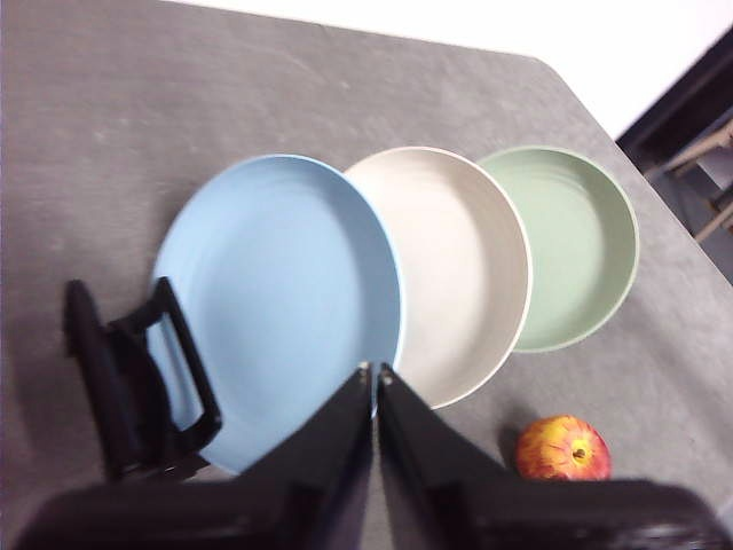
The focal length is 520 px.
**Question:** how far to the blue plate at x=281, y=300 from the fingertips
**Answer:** 0.226 m.

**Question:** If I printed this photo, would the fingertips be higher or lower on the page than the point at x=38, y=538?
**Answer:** Higher.

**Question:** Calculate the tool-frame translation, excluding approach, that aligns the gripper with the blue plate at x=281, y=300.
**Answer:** Left 0.063 m / down 0.067 m.

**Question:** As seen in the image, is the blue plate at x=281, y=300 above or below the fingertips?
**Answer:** Above.

